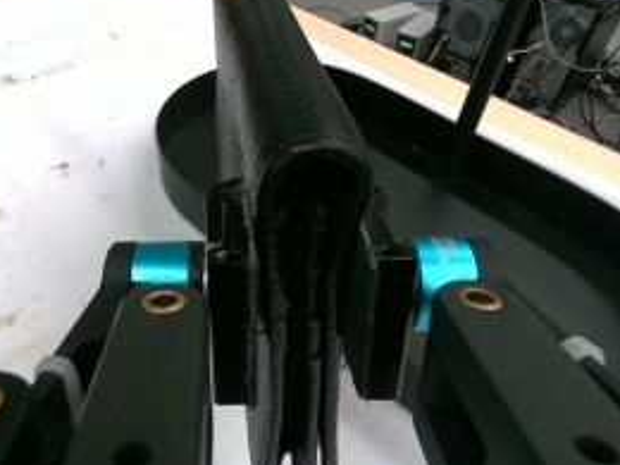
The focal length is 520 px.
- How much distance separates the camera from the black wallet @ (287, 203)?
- 8.9 centimeters, roughly.
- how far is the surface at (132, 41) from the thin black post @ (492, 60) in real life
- Close to 29.2 centimeters.
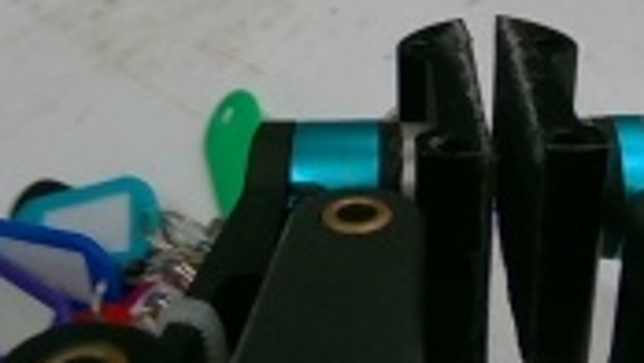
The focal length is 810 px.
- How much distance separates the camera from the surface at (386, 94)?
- 22.5 centimeters, roughly.
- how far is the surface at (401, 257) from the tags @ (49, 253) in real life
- Close to 15.4 centimeters.
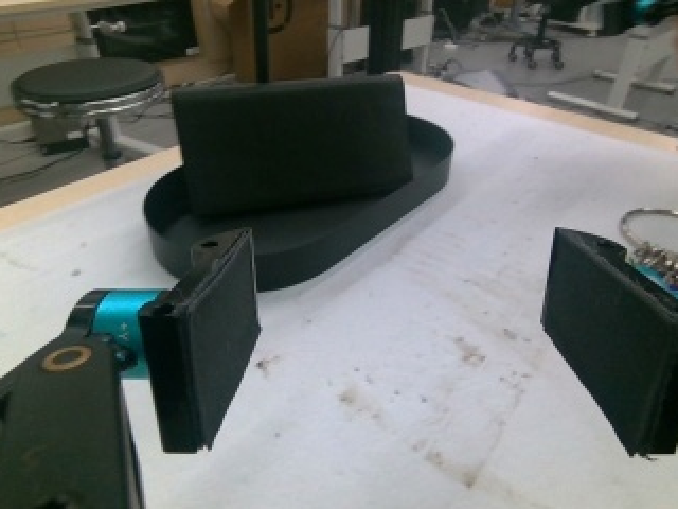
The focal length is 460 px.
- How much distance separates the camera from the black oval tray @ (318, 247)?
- 30.1 centimeters, roughly.
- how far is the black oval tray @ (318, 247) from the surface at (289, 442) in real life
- Close to 12.6 centimeters.
